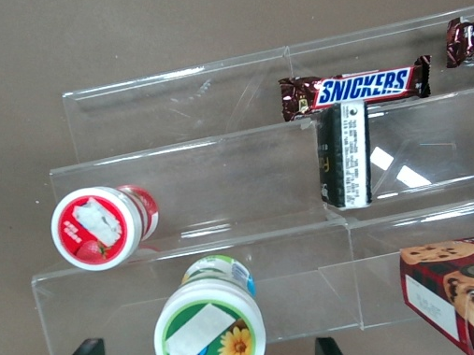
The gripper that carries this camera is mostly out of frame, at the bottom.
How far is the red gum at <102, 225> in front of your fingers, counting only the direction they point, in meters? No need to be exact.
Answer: The red gum at <102, 225> is 0.08 meters ahead.
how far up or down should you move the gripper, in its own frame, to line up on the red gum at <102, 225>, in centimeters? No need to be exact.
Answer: The gripper should go 4 centimeters up.
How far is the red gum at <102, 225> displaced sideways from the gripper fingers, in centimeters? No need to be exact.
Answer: Something like 7 centimeters to the left.
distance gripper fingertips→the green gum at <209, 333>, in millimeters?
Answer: Roughly 18 millimeters.
